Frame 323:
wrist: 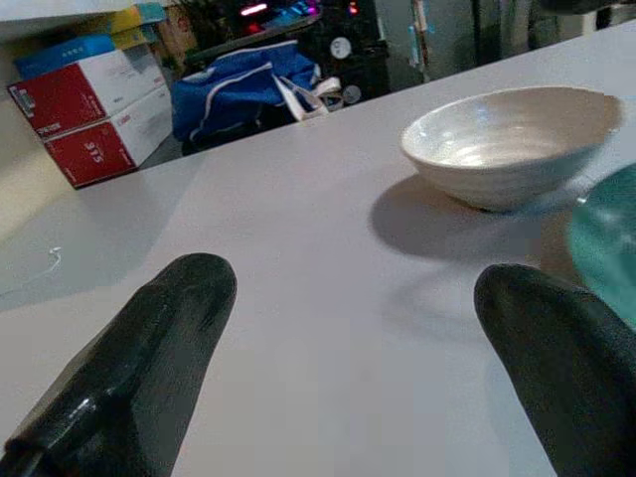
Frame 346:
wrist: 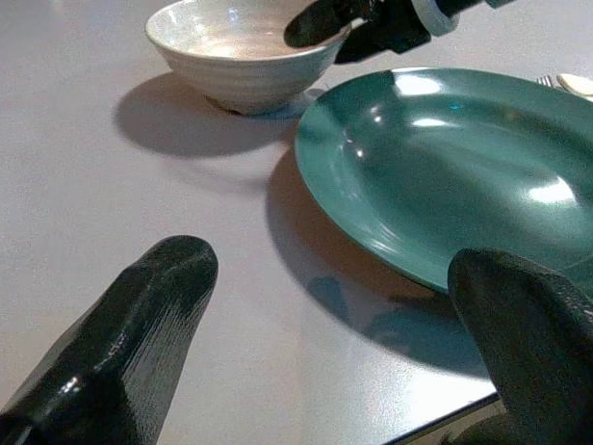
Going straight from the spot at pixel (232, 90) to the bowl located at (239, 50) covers 9.8 cm.
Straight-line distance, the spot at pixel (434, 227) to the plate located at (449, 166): 6.1 cm.
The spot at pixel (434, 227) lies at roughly 21.8 cm from the camera.
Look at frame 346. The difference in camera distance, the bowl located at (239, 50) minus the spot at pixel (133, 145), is 6.2 cm.
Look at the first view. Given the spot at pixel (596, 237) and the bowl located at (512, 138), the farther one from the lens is the bowl located at (512, 138).
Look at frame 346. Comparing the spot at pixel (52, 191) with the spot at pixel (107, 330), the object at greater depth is the spot at pixel (52, 191).
